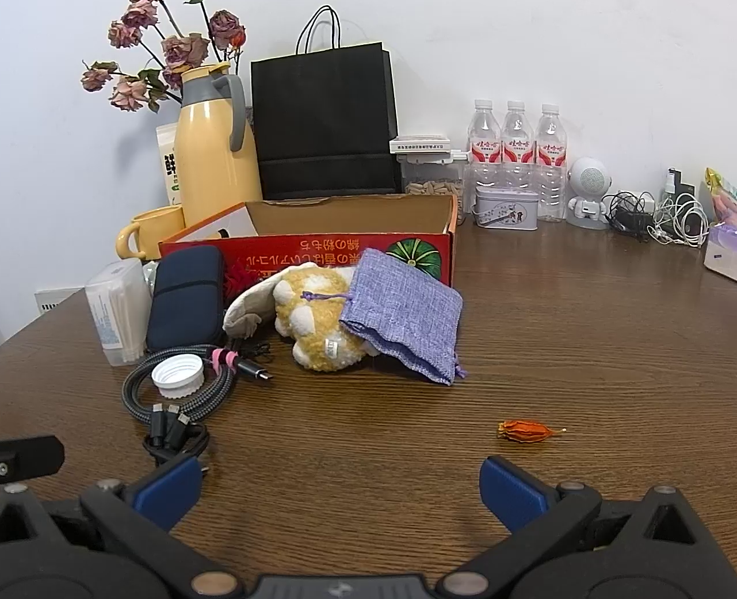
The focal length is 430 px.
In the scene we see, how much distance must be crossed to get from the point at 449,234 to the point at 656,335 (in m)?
0.224

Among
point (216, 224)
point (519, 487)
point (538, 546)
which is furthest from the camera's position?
point (216, 224)

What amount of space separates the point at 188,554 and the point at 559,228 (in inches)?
30.12

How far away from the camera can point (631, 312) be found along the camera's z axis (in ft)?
1.284

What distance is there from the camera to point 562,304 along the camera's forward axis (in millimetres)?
410

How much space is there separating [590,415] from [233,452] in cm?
23.1

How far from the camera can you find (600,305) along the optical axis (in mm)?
407

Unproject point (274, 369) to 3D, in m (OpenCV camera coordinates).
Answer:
(-0.073, 0.053, 0.322)

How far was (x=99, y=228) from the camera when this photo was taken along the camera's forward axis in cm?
101.3

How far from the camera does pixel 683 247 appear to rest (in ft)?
2.101

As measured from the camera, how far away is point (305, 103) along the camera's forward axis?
71.1cm

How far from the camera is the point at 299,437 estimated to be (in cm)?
25.0

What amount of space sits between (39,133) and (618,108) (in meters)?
1.471

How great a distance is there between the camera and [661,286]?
0.457 m

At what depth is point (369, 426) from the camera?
25.6 cm

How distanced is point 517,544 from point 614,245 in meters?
0.691

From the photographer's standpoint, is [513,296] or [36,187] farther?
[36,187]

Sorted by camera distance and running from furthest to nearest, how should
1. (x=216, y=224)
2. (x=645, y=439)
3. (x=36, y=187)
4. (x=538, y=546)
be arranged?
1. (x=36, y=187)
2. (x=216, y=224)
3. (x=645, y=439)
4. (x=538, y=546)

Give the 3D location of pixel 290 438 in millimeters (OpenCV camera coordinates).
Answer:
(-47, 84, 249)

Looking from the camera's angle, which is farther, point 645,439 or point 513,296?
point 513,296

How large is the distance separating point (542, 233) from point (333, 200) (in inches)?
13.62

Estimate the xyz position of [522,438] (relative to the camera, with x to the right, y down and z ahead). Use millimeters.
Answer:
(92, 79, 230)
